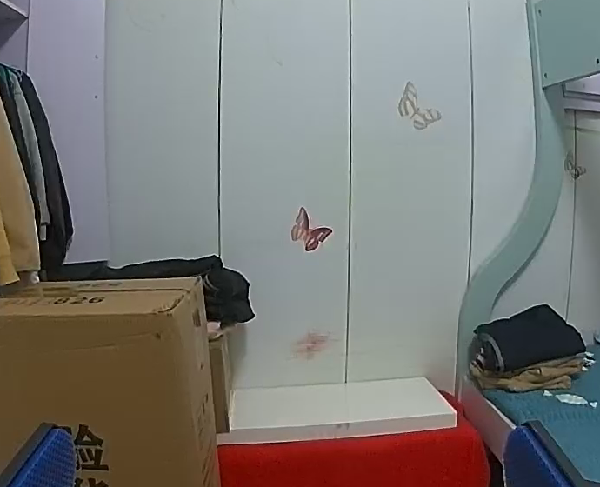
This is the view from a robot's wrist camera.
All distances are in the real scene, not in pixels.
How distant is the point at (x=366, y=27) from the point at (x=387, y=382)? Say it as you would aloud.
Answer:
One hundred fifteen centimetres
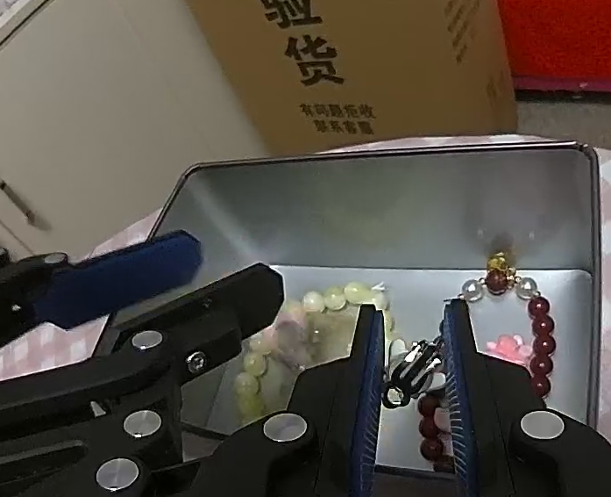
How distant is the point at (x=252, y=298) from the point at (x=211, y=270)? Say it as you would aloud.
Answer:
Seven centimetres
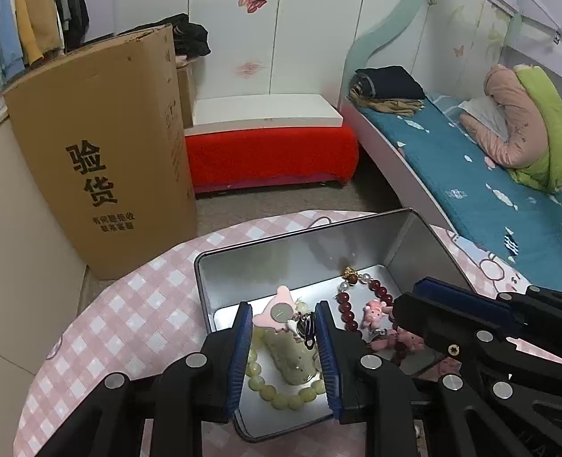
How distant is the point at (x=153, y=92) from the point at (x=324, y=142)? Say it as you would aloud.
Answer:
Eighty centimetres
